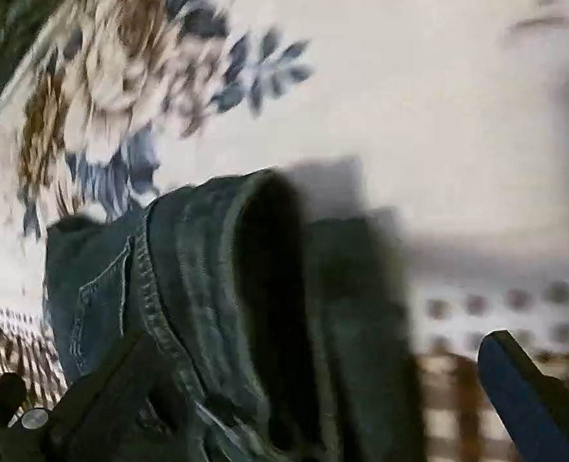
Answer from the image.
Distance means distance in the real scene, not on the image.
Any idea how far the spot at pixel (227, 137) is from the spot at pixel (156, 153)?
Straight line: 0.080 metres.
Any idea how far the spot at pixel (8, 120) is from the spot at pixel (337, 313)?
Straight line: 0.635 metres.
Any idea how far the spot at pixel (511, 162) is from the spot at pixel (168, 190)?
Straight line: 0.248 metres.
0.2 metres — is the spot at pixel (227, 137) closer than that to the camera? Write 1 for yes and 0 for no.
0
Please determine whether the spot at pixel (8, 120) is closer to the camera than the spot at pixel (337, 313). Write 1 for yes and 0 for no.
0
